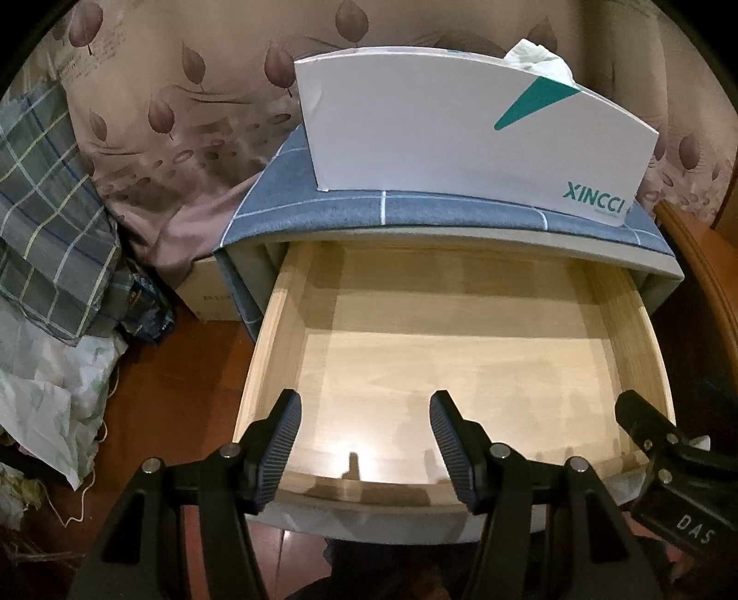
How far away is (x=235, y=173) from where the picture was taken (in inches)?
19.94

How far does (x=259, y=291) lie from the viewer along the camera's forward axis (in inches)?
10.25

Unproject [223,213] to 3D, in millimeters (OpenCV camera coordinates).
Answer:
(-300, -218, 521)

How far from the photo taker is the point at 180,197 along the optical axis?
52.8cm

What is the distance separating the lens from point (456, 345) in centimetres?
27.9

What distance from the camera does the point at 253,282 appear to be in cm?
24.9

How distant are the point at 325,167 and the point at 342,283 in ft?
0.514

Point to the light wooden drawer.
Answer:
(641, 350)

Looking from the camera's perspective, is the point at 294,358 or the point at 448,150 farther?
the point at 294,358

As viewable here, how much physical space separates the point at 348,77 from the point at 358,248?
0.773ft

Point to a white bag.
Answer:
(41,393)

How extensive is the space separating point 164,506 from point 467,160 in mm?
239

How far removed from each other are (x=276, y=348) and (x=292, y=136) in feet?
0.878

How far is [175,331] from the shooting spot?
0.705 meters

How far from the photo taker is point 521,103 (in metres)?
0.123

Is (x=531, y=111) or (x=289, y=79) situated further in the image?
(x=289, y=79)

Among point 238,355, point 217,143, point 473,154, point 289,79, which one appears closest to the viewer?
point 473,154

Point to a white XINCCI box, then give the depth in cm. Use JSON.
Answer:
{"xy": [452, 138], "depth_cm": 15.9}

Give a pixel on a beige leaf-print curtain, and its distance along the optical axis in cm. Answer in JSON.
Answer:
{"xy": [184, 115], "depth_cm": 35.7}

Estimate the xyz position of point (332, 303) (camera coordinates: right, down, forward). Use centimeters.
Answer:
(-3.6, -1.4, 31.6)

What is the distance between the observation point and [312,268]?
1.033 feet
